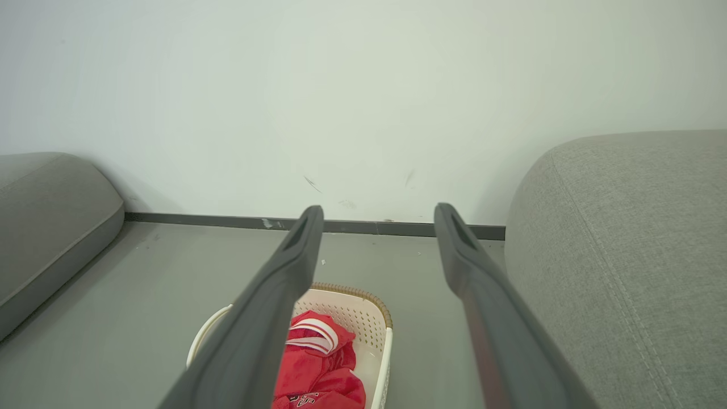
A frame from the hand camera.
The depth of the surface at (146, 363) is 593 mm.
The depth of the surface at (575, 325) is 242 mm.
The depth of the surface at (604, 154) is 322 mm.
The depth of the surface at (103, 209) is 807 mm.
The depth of the surface at (310, 157) is 640 mm.
The depth of the surface at (335, 109) is 553 mm.
The range from the camera to the surface at (96, 97) is 664 mm.
The estimated distance from the surface at (335, 109) to the surface at (96, 97) is 624 mm.
